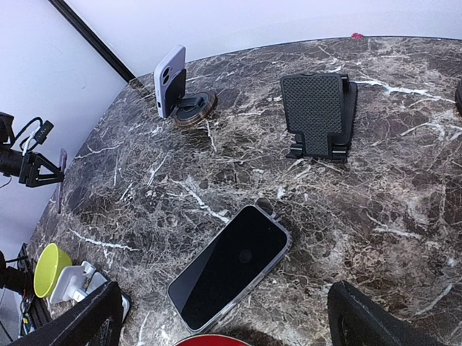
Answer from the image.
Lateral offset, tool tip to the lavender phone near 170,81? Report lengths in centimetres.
left: 9.2 centimetres
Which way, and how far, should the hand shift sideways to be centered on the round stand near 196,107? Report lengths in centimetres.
left: 5.3 centimetres
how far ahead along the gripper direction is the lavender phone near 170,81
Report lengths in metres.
0.351 metres
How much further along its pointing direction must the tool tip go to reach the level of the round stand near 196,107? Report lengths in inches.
15.4 inches
